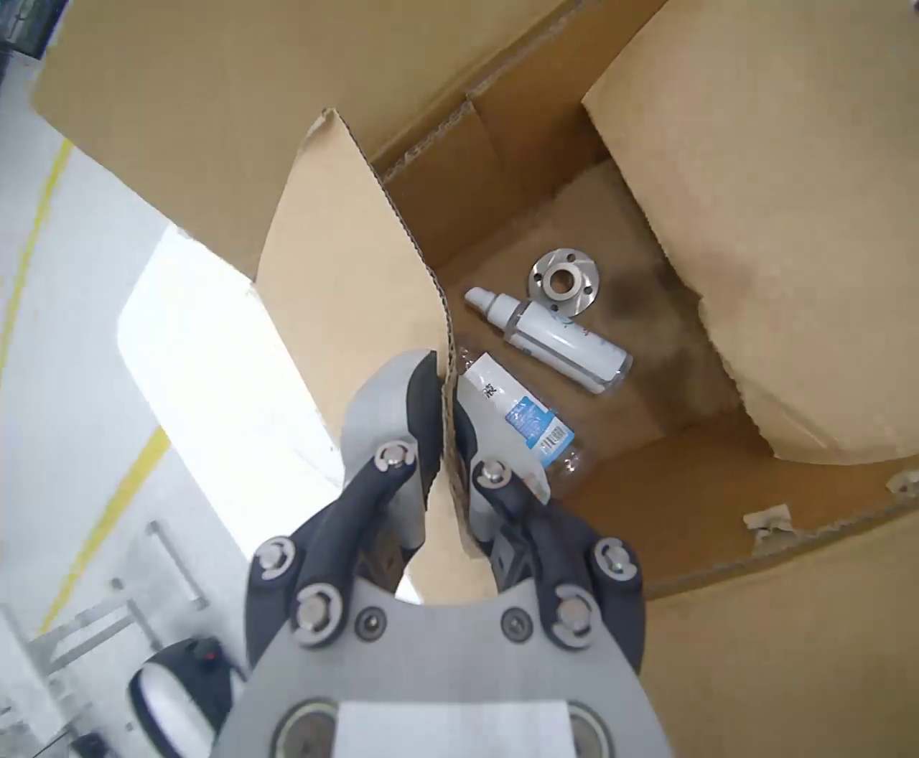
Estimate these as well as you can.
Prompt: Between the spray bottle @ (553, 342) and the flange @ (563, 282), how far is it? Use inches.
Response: Around 1.9 in, point to point.

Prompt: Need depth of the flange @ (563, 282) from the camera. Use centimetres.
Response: The depth is 26.9 cm.

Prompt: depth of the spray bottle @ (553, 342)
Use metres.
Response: 0.266 m from the camera.

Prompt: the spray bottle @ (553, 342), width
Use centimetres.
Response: Maybe 3.9 cm.

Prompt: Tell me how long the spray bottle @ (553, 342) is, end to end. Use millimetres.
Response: Around 139 mm long.

